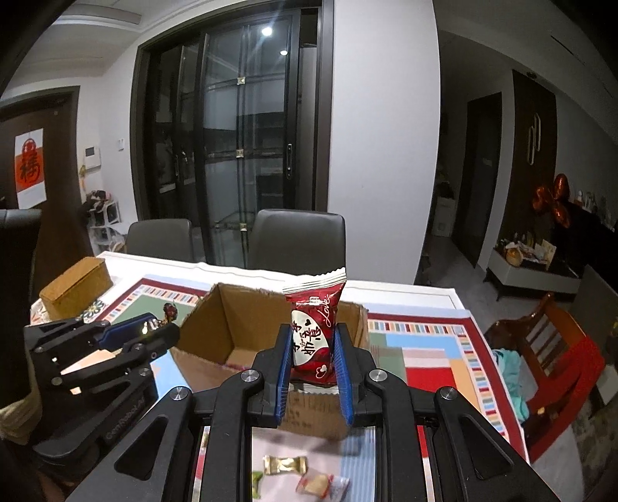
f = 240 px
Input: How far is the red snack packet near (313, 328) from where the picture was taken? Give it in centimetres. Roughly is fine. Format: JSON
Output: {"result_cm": 11}
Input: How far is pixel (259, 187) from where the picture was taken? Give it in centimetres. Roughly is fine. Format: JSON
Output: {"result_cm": 146}
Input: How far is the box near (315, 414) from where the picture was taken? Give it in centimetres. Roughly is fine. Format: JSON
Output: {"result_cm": 23}
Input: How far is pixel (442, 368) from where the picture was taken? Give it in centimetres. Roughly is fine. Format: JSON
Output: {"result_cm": 38}
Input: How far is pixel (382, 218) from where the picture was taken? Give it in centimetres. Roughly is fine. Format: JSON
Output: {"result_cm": 130}
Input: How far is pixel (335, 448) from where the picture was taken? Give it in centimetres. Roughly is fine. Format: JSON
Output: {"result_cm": 26}
